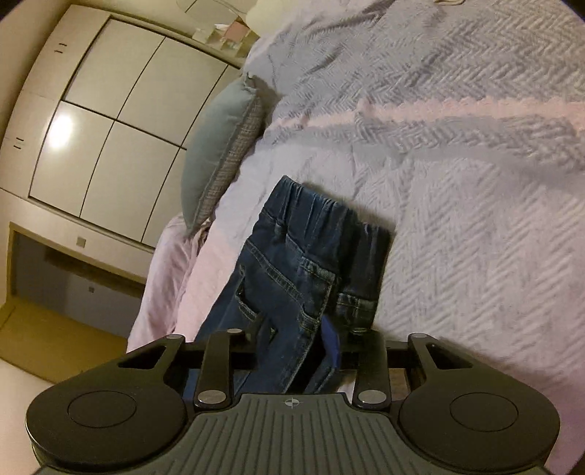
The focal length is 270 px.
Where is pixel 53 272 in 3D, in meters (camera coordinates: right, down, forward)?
(-2.143, 0.157, 1.834)

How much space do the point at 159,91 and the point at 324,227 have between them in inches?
75.09

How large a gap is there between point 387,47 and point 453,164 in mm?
207

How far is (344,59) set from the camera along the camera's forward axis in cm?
30.6

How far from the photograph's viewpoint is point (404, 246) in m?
0.154

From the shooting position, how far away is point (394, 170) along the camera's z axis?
183 millimetres

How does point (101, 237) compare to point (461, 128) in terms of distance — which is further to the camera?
point (101, 237)

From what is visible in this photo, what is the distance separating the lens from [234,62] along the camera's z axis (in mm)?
1509

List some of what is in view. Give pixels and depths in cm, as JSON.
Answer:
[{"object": "gathered elastic waistband", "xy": [329, 216], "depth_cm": 18.5}, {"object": "wardrobe", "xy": [110, 121], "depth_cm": 144.3}]

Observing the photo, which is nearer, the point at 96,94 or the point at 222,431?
the point at 222,431

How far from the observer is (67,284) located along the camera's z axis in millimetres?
1921

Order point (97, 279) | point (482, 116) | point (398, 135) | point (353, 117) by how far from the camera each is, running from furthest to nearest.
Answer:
point (97, 279) → point (353, 117) → point (398, 135) → point (482, 116)

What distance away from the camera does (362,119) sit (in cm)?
23.8

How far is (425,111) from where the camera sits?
0.168m

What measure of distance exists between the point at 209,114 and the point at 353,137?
1.429ft

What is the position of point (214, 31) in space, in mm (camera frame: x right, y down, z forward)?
(-443, -1413, 1231)

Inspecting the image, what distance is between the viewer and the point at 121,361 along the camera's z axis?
66mm

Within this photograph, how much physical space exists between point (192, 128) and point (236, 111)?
1425mm
